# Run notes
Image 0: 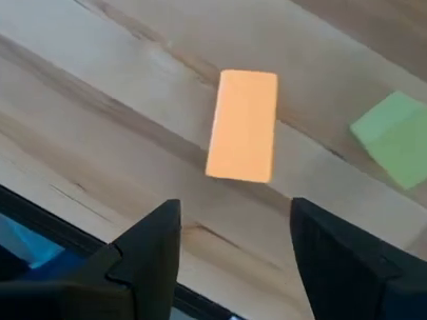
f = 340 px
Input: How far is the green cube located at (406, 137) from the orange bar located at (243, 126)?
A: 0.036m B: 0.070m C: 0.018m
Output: B
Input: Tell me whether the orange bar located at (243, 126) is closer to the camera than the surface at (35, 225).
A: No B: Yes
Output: B
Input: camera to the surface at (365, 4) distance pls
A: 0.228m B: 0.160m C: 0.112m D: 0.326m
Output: B
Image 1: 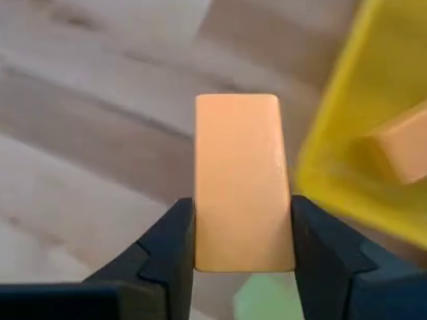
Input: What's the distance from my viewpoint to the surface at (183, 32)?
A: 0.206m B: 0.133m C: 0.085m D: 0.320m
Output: A
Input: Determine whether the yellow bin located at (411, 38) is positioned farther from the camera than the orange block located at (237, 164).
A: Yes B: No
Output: A
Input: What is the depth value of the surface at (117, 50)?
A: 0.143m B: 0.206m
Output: B
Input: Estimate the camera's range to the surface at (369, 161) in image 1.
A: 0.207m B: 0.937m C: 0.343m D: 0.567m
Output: A
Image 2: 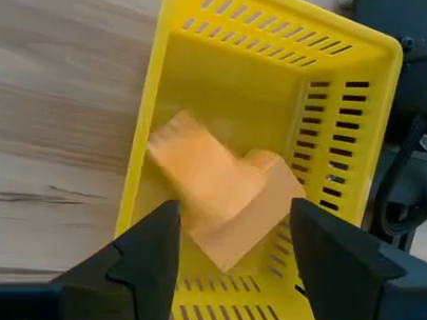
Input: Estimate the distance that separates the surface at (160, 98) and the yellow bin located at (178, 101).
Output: 0.010m.
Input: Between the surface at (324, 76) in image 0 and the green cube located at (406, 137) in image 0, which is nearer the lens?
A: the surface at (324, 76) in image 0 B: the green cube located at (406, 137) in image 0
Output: B
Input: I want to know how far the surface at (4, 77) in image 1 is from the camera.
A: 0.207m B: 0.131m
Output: A
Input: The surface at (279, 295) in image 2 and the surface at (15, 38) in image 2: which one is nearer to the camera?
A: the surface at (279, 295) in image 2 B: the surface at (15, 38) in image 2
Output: B
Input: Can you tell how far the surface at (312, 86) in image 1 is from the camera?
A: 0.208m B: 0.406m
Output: A
